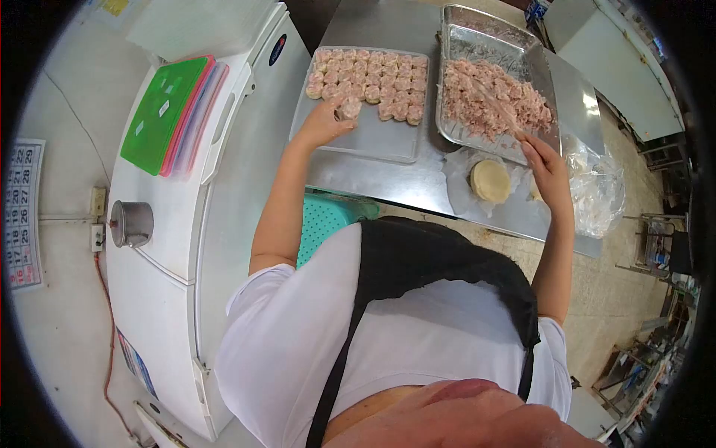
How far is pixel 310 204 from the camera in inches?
30.83

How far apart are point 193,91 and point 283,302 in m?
0.494

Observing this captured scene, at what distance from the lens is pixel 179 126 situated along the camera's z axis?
0.355 m

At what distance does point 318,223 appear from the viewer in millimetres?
778

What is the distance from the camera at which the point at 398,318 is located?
0.612ft

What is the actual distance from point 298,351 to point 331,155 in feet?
1.450

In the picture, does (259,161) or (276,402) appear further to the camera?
(259,161)

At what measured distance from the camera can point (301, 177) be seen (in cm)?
36.8

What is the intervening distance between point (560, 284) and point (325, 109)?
0.485 metres

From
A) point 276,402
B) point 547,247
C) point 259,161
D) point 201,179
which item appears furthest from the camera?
point 259,161

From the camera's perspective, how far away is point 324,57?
47.5 centimetres

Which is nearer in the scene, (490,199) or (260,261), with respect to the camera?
(260,261)

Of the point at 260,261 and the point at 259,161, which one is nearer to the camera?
the point at 260,261

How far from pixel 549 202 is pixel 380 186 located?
0.354 meters

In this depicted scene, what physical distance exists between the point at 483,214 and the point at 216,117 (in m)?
0.662

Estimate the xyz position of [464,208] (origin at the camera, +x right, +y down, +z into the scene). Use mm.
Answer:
(244, -42, 477)

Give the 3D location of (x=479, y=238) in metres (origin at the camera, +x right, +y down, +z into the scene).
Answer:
(0.756, 0.071, 1.272)

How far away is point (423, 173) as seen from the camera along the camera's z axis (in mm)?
498

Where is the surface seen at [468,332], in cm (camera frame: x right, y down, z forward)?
(10.2, 9.7, 17.7)

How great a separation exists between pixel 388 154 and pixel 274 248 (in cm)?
32.2

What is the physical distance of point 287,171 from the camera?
0.350 metres

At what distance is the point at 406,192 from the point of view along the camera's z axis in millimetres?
505

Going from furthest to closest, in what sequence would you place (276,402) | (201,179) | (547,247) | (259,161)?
(259,161)
(201,179)
(547,247)
(276,402)
